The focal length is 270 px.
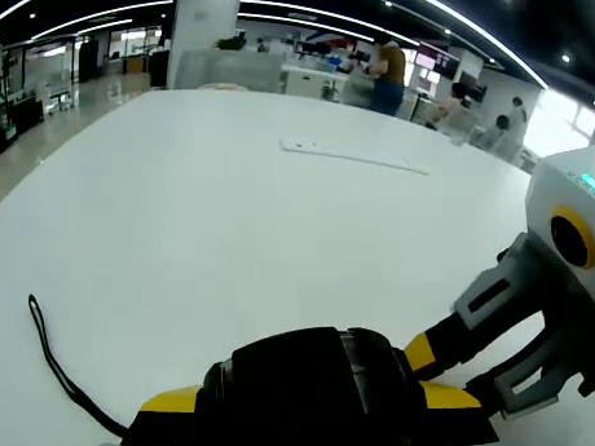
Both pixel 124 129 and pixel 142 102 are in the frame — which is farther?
pixel 142 102

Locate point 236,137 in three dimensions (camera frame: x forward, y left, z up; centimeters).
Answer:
(45.9, 10.8, 15.0)

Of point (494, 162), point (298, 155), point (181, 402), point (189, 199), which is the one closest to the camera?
point (181, 402)

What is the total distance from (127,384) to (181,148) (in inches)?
13.94

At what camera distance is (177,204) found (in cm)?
26.9

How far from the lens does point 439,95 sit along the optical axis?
3.045 m

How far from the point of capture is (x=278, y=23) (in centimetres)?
481.6

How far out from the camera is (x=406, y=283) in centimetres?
23.1

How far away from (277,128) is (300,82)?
257.5cm

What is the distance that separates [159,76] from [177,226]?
5780mm

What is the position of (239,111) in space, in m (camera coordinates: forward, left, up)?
(0.629, 0.144, 0.274)

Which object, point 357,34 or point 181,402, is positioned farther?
point 357,34

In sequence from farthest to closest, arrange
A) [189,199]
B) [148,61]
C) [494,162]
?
[148,61] > [494,162] > [189,199]

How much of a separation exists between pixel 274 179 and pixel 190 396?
0.963ft

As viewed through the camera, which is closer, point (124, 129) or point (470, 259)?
point (470, 259)

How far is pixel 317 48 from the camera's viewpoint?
496.7 cm

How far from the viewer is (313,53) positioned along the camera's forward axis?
4932mm

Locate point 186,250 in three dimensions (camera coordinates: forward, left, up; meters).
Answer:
(0.219, 0.094, -0.021)

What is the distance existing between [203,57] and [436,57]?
10.499ft

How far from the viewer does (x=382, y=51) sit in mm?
2268

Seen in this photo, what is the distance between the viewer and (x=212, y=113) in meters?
0.590

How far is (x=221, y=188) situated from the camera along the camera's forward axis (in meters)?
0.309

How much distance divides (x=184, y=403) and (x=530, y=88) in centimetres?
666.6
